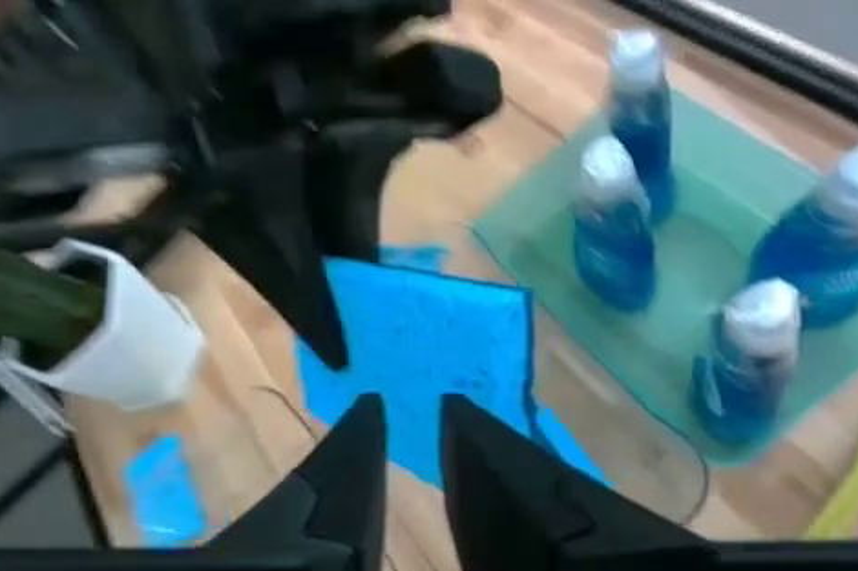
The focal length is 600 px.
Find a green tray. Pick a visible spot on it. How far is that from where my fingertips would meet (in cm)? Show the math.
Where the fingertips would meet: at (425, 426), depth: about 10.9 cm
Green tray: at (742, 181), depth: about 46.4 cm
Ahead = object depth - fingertip depth = 46.4 - 10.9 = 35.5 cm
Right of the fingertips: about 28.5 cm
Down from the fingertips: about -13.2 cm
Total distance = sqrt(ahead^2 + right^2 + down^2) = sqrt(35.5^2 + 28.5^2 + (-13.2)^2) = 47.4 cm
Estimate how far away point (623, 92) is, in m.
0.377
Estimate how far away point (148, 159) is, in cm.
17.8
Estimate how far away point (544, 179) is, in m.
0.528
